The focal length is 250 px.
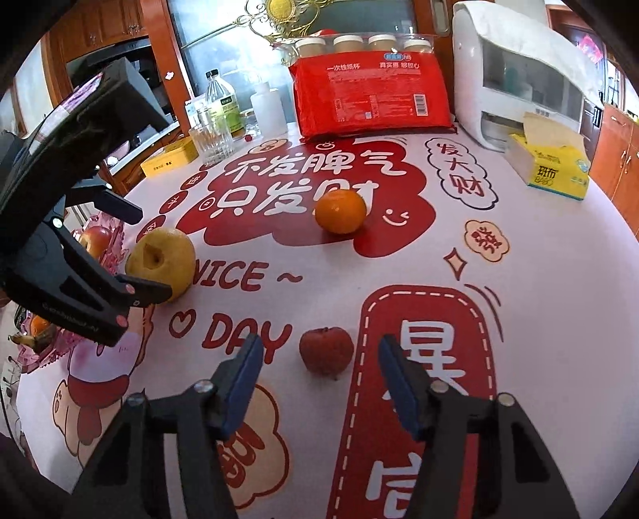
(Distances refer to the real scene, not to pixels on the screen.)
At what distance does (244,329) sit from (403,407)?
133mm

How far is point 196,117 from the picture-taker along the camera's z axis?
1.652ft

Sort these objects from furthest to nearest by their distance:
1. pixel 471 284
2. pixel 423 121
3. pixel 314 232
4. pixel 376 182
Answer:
pixel 423 121, pixel 376 182, pixel 314 232, pixel 471 284

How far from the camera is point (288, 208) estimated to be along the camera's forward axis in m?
0.26

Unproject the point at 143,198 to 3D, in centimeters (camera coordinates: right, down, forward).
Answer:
(-38.7, -16.6, 41.1)

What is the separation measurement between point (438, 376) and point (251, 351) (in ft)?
0.36

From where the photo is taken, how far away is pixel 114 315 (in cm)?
9.2

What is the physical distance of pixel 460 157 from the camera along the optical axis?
29.8cm

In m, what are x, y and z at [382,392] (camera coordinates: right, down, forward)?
(0.036, 0.070, 0.131)

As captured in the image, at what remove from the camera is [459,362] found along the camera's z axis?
0.13 metres

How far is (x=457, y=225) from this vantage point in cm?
20.8

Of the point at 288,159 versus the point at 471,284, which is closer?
the point at 471,284

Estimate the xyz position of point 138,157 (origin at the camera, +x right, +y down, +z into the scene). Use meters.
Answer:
(-1.100, -0.709, 1.035)

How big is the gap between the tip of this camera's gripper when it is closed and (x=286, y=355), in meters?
0.04

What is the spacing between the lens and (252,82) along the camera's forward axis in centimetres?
46.3

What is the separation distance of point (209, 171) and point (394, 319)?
42.0 cm

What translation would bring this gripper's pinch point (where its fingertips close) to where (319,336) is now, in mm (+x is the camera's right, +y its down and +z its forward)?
(-2, -2, 6)

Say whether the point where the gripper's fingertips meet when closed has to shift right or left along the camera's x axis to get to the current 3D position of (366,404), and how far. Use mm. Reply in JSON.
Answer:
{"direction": "right", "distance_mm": 26}

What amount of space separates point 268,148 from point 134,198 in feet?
1.13

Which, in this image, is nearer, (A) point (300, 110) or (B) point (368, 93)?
(B) point (368, 93)

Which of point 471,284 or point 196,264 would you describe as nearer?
point 471,284

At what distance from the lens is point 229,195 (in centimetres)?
31.2

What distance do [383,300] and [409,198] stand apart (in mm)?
134

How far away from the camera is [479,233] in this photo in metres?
0.20

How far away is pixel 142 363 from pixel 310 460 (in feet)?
0.54

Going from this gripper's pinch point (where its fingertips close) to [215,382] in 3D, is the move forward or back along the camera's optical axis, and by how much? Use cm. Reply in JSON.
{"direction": "back", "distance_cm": 5.3}

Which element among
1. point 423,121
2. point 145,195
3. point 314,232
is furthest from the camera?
point 145,195
